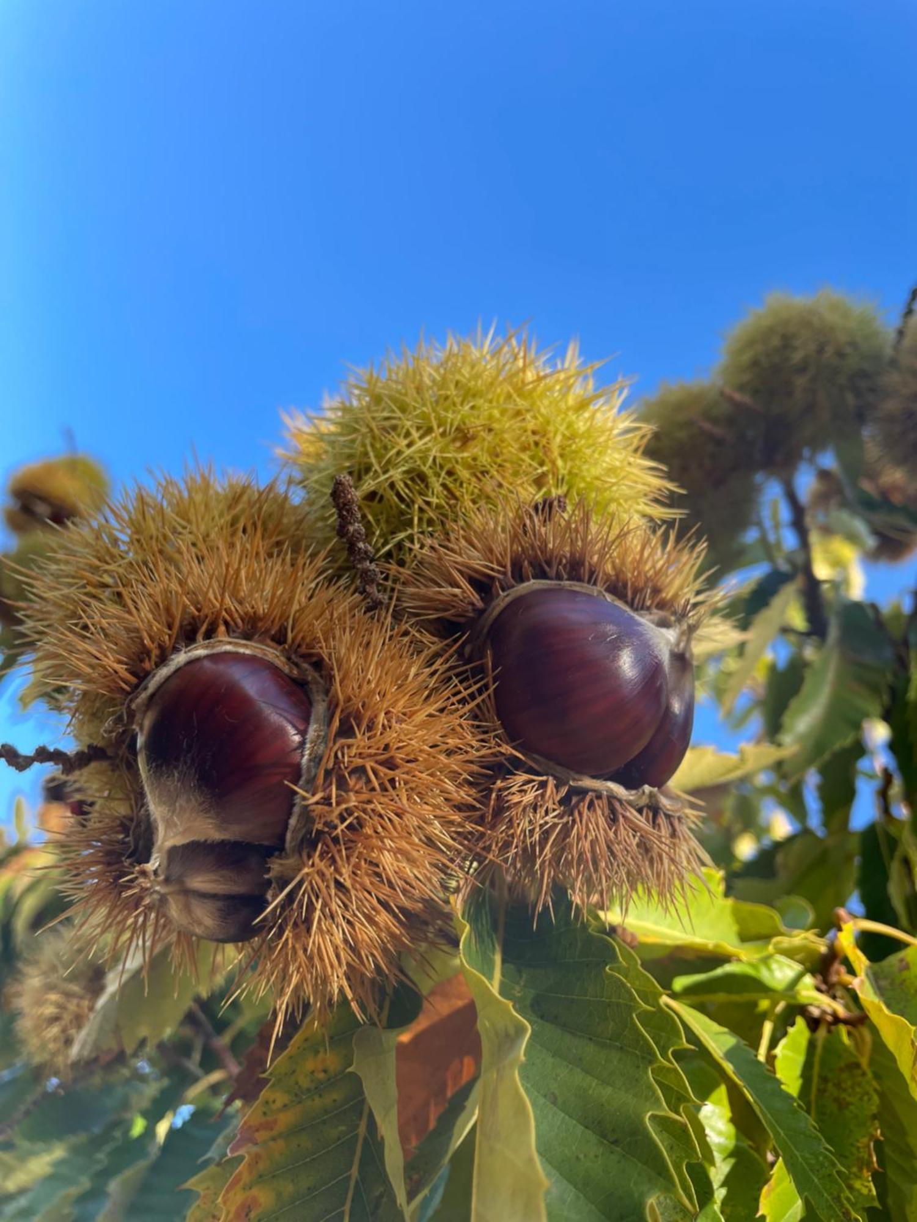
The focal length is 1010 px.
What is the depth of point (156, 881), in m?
0.127
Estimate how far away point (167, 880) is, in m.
0.128
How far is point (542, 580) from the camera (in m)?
0.153
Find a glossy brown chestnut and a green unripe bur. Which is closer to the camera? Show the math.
Glossy brown chestnut: at (589, 683), depth ≈ 14.2 cm
Green unripe bur: at (469, 440), depth ≈ 17.2 cm
Comparison: 14.2 < 17.2
Closer: glossy brown chestnut
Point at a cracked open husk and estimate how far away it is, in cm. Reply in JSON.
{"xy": [357, 772], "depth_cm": 13.4}
